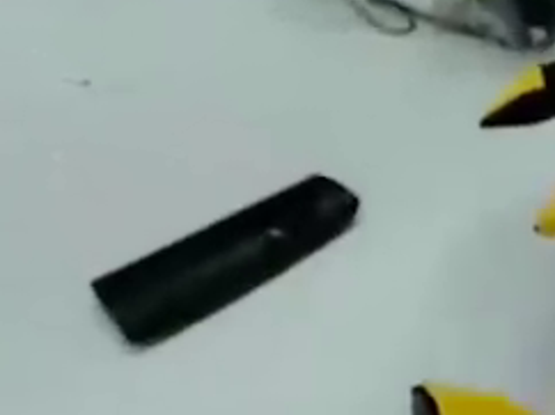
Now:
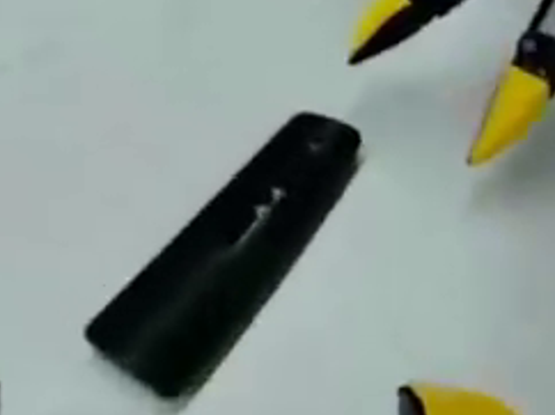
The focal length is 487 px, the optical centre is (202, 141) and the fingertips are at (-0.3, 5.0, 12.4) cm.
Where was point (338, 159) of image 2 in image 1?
[342, 215]
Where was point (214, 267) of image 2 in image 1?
[217, 264]
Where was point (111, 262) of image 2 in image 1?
[135, 245]
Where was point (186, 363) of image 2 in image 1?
[164, 321]
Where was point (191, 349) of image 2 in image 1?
[175, 314]
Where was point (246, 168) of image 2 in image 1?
[260, 204]
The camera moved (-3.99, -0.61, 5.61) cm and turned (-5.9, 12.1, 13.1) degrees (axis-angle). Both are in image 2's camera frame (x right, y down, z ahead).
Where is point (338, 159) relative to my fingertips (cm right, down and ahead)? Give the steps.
Same point in image 1: (342, 215)
Lens distortion: small
With the camera's turn undone = (342, 215) rotated by (5.9, -12.1, -13.1) degrees = (242, 142)
Parallax in x = 242 − 338 = -96 px
Pixels from centre = 242 − 202 = 40 px
Depth = (focal length × move right − pixels from centre × move ahead) ÷ parallax = (487 × (-3.99) − 40 × 5.61) ÷ (-96) = (-1943.13 − 224.4) ÷ (-96) = -2167.53 ÷ (-96) = 22.6 cm
Right of the camera = (x − centre x) × depth ÷ focal length = (338 − 202) × 22.6 ÷ 487 = 6.3 cm
Down from the camera = (y − centre y) × depth ÷ focal length = (159 − 141) × 22.6 ÷ 487 = 0.8 cm
Offset = (right, down, depth) − fingertips = (6.3, 0.8, 22.6) − (-0.3, 5.0, 12.4) = (6.6, -4.2, 10.2) cm
Between the fingers? no
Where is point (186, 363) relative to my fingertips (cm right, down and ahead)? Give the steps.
Same point in image 1: (164, 321)
Lens distortion: noticeable, but triangulation still works here
With the camera's turn undone = (164, 321) rotated by (5.9, -12.1, -13.1) degrees = (98, 286)
Parallax in x = 98 − 186 = -88 px
Pixels from centre = 98 − 202 = -104 px
Depth = (focal length × move right − pixels from centre × move ahead) ÷ parallax = (487 × (-3.99) − (-104) × 5.61) ÷ (-88) = (-1943.13 − (-583.44)) ÷ (-88) = -1359.69 ÷ (-88) = 15.5 cm
Right of the camera ≈ -0.5 cm
Down from the camera ≈ 7.6 cm
Offset = (right, down, depth) − fingertips = (-0.5, 7.6, 15.5) − (-0.3, 5.0, 12.4) = (-0.2, 2.6, 3.1) cm
Between the fingers? no
